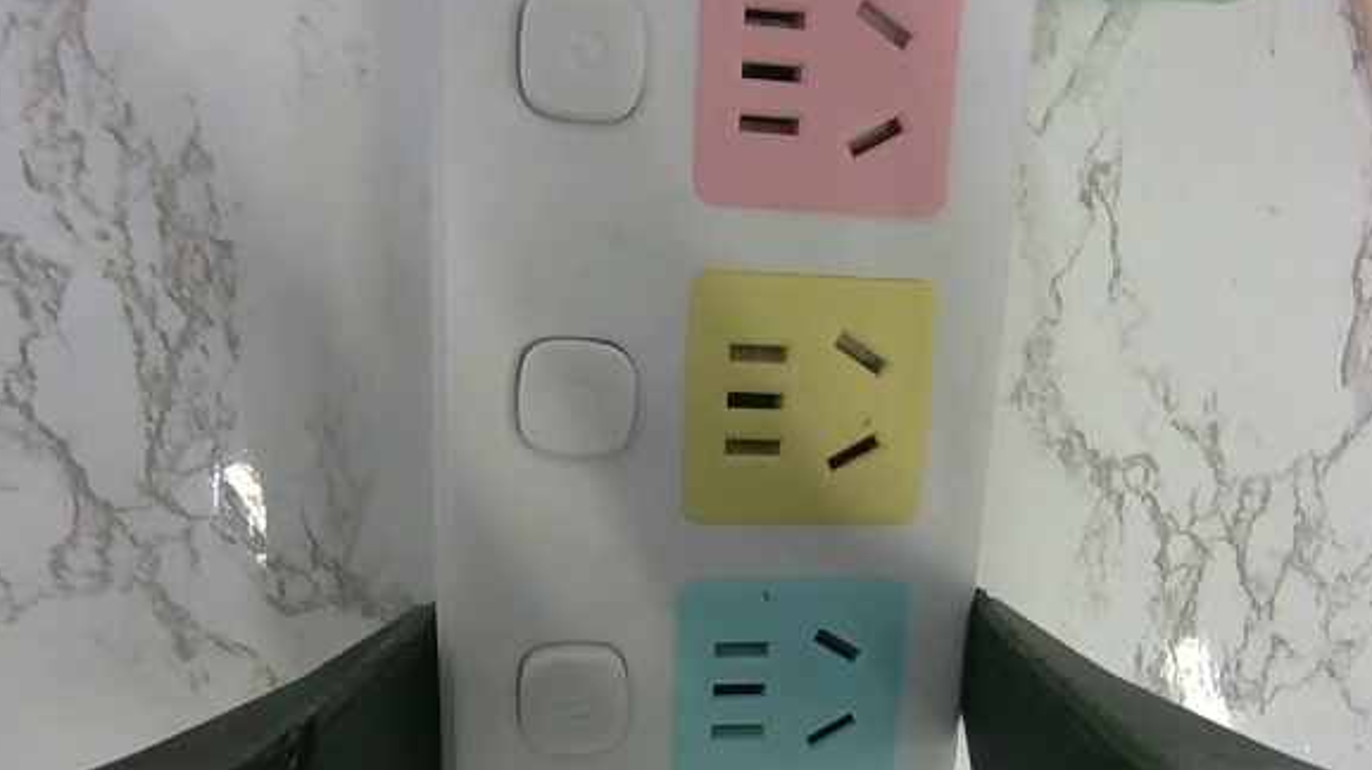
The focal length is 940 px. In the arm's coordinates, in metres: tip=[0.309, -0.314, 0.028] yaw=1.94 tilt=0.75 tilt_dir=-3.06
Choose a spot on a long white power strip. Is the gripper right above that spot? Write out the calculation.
Long white power strip: pixel (493, 245)
Going straight down, the gripper lands at: (707, 626)
Gap right in the image ≈ -0.031 m
Gap up in the image ≈ 0.056 m
Image right, in the arm's axes = (cos(yaw), sin(yaw)) = (cos(1.94), sin(1.94)) = (-0.361, 0.933)
Image up, in the arm's axes = (-sin(yaw), cos(yaw)) = (-0.933, -0.361)
Move = gap right × image right + gap up × image up = -0.031 × (-0.361, 0.933) + 0.056 × (-0.933, -0.361) = (-0.041, -0.049) m
Goal = tip + move = (0.309, -0.314) + (-0.041, -0.049) = (0.268, -0.363) m
Length of the move = √((-0.041)² + (-0.049)²) = 0.064 m
Lined up (within 0.02 m)? 0.064 ≥ 0.02, so no
